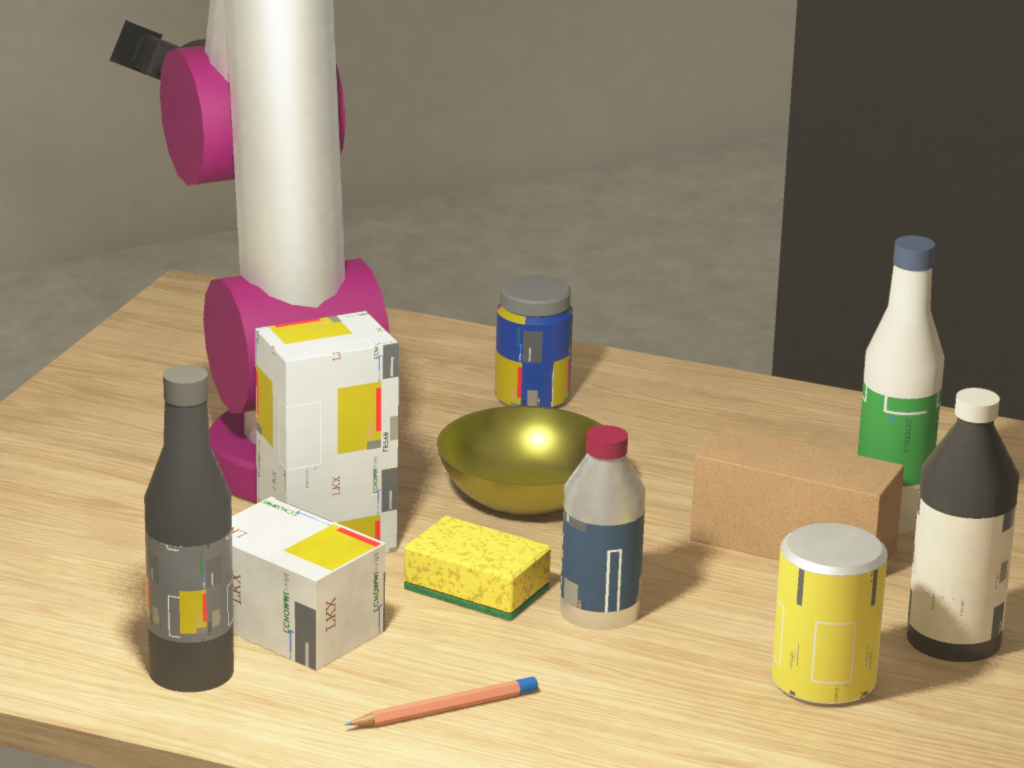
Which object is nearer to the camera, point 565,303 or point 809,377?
point 565,303

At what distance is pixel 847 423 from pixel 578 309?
237.7 centimetres

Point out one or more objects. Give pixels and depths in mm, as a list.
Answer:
- bottle (964,537): 2164 mm

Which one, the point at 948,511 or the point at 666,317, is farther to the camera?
the point at 666,317

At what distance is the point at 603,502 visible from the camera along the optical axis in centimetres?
219.2

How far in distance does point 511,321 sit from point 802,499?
0.343 metres

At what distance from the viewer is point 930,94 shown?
3.701 meters

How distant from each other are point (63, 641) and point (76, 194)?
2896 mm

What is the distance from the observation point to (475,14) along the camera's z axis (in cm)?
526.6

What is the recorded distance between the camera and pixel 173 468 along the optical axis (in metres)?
2.079

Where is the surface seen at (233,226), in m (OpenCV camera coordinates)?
(-0.472, -0.267, 5.194)

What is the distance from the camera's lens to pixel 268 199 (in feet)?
7.658

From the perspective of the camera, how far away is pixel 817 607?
6.924ft

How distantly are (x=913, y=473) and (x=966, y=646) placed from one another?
205 millimetres

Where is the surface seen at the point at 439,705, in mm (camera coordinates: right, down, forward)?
(-50, 222, 2118)

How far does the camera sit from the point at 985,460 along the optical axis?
2.151 metres

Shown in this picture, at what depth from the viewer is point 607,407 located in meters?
2.579

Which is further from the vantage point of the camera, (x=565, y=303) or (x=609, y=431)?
(x=565, y=303)
